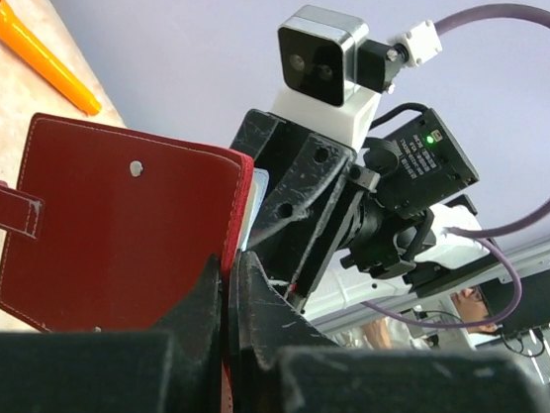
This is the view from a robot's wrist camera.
**Question:** closest to cam between the spot at pixel (253,33) and the spot at pixel (209,236)? Tell me briefly.
**Answer:** Should be the spot at pixel (209,236).

**Question:** Where along the depth axis is the spot at pixel (282,223), counting from the camera (cm)? Tell me briefly.
**Answer:** 20.8 centimetres from the camera.

**Question:** the depth at the spot at pixel (310,36) (cm)? Tell me briefly.
**Answer:** 21.4 centimetres from the camera.

